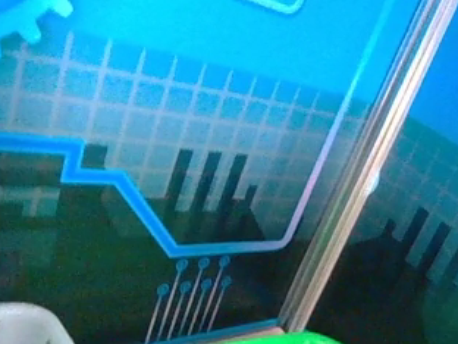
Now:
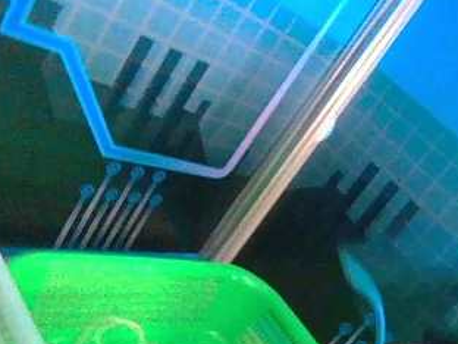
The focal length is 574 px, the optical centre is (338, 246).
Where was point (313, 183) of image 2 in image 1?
[369, 235]
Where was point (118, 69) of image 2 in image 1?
[167, 183]
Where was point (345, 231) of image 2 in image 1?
[408, 277]
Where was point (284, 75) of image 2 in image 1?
[320, 144]
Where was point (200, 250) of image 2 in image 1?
[278, 315]
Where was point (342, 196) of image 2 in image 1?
[399, 243]
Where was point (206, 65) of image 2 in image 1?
[244, 156]
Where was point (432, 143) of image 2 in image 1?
out of view
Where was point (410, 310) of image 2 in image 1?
out of view
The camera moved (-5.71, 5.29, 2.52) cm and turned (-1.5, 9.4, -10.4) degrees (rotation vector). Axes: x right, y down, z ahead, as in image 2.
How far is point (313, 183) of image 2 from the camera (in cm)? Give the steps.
Match in image 1: (369, 235)
Lens distortion: small
With the camera's turn undone = (369, 235) rotated by (1.5, -9.4, 10.4) degrees = (278, 217)
Shift in x = 278 − 313 = -35 px
Pixels from centre = 278 − 338 = -60 px
Depth = (focal length × move right − pixels from centre × move ahead) ÷ shift = (574 × (-5.71) − (-60) × 2.52) ÷ (-35) = (-3277.54 − (-151.2)) ÷ (-35) = -3126.34 ÷ (-35) = 89.3 cm
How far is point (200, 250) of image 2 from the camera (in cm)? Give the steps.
Match in image 1: (278, 315)
Lens distortion: small
With the camera's turn undone = (278, 315) rotated by (1.5, -9.4, 10.4) degrees = (170, 281)
Shift in y = 281 − 250 = 31 px
Pixels from centre = 281 − 246 = 35 px
Depth = (focal length × move down − pixels from centre × move ahead) ÷ shift = (574 × 5.29 − 35 × 2.52) ÷ 31 = (3036.46 − 88.2) ÷ 31 = 2948.26 ÷ 31 = 95.1 cm
